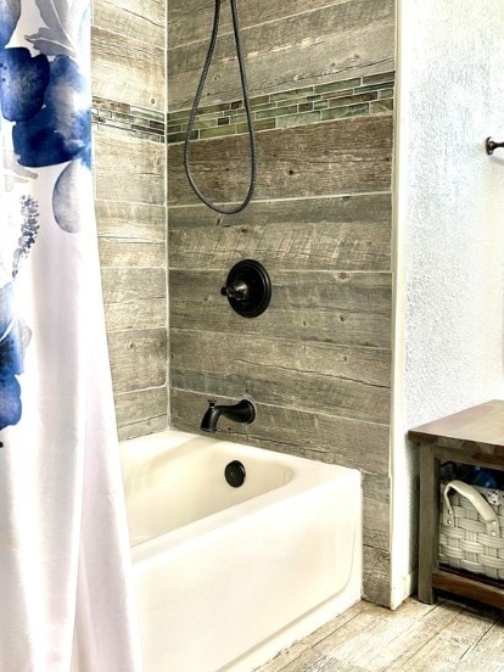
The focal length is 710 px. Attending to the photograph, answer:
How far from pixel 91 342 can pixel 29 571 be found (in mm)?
332

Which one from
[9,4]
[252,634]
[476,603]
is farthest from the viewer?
[476,603]

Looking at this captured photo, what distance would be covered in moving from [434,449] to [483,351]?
59cm

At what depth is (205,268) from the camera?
2.25m

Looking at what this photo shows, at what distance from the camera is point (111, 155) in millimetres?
2119

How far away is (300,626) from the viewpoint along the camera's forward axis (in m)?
1.77

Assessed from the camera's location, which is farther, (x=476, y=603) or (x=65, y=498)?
(x=476, y=603)

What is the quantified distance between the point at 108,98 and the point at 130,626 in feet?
5.07

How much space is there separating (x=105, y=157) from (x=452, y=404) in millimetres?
1294

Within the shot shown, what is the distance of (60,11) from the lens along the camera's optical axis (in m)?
1.00

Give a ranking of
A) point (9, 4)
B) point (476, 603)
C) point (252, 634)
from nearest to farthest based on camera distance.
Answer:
1. point (9, 4)
2. point (252, 634)
3. point (476, 603)

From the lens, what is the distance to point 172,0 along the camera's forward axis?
2.25m

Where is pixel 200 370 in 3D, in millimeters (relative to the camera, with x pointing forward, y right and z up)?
(2288, -167, -111)

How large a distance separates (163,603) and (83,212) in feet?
2.60

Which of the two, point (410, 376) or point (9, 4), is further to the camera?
point (410, 376)

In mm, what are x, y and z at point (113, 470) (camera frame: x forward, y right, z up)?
(1097, -214, -207)

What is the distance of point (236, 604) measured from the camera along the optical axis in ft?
5.11

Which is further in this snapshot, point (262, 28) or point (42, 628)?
point (262, 28)

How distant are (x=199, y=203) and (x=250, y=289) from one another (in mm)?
346

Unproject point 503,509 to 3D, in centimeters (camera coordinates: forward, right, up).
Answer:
(187, 65, -45)

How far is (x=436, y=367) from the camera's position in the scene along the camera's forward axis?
2.08 metres

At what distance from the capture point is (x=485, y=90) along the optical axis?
7.45 feet

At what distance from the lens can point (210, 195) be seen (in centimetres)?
221
